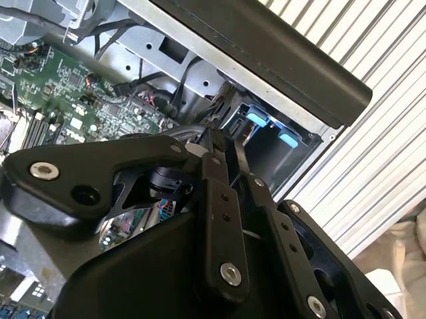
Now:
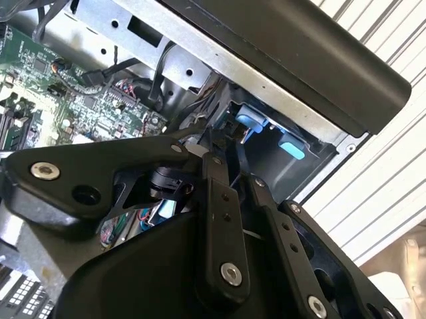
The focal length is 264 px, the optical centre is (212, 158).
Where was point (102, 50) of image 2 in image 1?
[127, 66]
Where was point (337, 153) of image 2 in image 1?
[322, 141]
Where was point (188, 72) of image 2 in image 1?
[204, 83]
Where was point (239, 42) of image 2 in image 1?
[250, 60]
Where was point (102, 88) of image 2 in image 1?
[126, 98]
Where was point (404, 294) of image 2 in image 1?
[396, 288]
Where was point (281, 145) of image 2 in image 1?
[280, 137]
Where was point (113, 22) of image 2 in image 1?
[147, 45]
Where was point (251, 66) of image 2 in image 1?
[258, 77]
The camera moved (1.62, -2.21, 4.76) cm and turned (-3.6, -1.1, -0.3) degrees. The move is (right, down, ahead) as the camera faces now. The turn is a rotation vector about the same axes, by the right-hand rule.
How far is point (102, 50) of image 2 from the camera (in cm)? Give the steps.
Same point in image 1: (127, 66)
Lens distortion: small
Without the rotation = (127, 66) rotated by (3.6, 1.1, 0.3) degrees = (131, 47)
Parallax in x = 131 - 102 = 29 px
Pixels from centre = 131 - 212 = -81 px
Depth = (focal length × move right - pixels from centre × move ahead) / parallax = (264 × 1.62 - (-81) × 4.76) / 29 = (427.68 - (-385.56)) / 29 = 813.24 / 29 = 28.0 cm
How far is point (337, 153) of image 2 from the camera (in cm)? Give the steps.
Same point in image 1: (322, 141)
Lens distortion: small
Without the rotation = (322, 141) rotated by (3.6, 1.1, 0.3) degrees = (329, 125)
Parallax in y = 125 - 153 = -28 px
Pixels from centre = 125 - 158 = -33 px
Depth = (focal length × move down - pixels from centre × move ahead) / parallax = (264 × (-2.21) - (-33) × 4.76) / (-28) = (-583.44 - (-157.08)) / (-28) = -426.36 / (-28) = 15.2 cm
